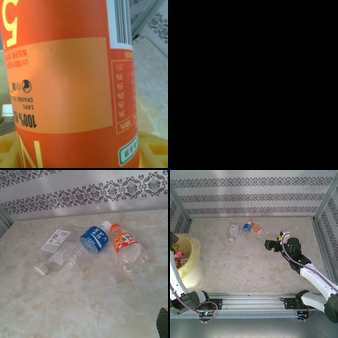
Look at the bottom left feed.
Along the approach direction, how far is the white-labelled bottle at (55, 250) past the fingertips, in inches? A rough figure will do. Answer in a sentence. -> Looking down the gripper's axis, the fingertips are behind the white-labelled bottle at (55, 250) by 14 inches.
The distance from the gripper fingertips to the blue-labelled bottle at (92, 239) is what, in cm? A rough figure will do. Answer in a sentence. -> From the fingertips, the distance to the blue-labelled bottle at (92, 239) comes to 35 centimetres.
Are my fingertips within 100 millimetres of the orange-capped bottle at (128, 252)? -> No
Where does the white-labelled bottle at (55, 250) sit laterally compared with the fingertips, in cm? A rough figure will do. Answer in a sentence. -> The horizontal offset in the image from the tool tip to the white-labelled bottle at (55, 250) is 5 centimetres left.
